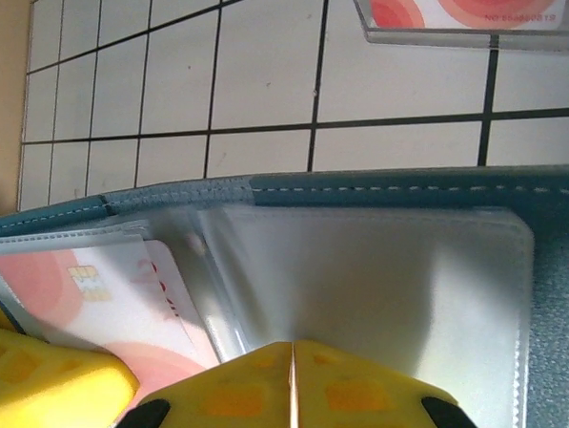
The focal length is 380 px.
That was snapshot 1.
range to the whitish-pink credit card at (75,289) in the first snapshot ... 9.7 centimeters.
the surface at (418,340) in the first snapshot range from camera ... 7.5 centimeters.
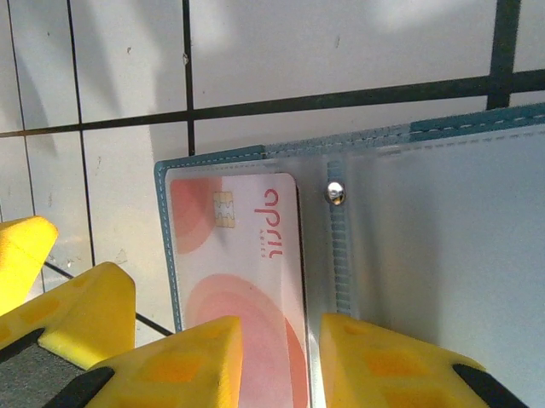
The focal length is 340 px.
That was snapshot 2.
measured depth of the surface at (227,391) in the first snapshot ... 6.9 centimeters.
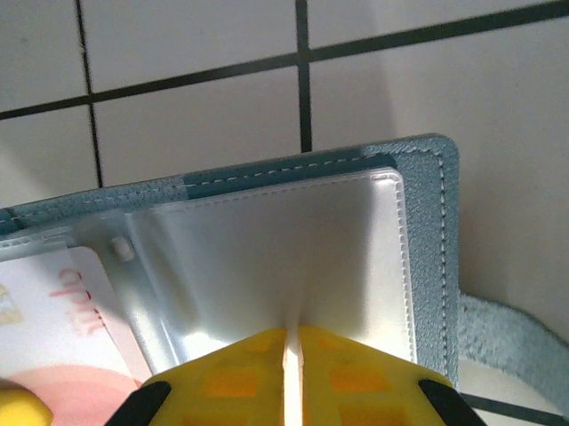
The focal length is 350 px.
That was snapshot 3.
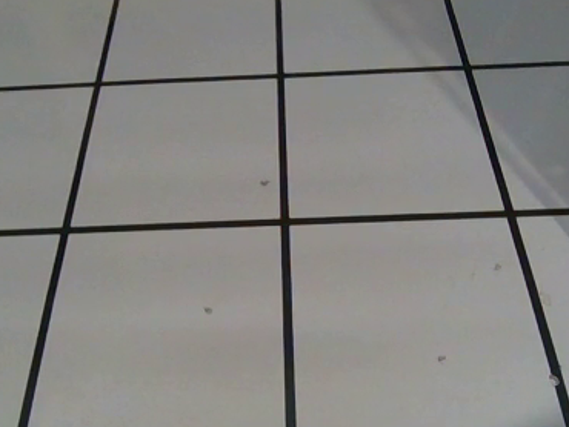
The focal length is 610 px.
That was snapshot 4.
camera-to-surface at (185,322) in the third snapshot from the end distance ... 13.9 centimeters.
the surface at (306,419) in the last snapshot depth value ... 21.5 centimeters.
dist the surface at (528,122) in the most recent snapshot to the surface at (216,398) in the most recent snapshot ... 20.4 centimeters.
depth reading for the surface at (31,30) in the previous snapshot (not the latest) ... 16.0 centimeters.
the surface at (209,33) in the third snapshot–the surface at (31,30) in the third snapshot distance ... 10.2 centimeters.
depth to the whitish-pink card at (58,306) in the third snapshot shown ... 8.1 centimeters.
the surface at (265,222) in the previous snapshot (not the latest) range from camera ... 8.6 centimeters.
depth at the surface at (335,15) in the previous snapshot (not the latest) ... 9.9 centimeters.
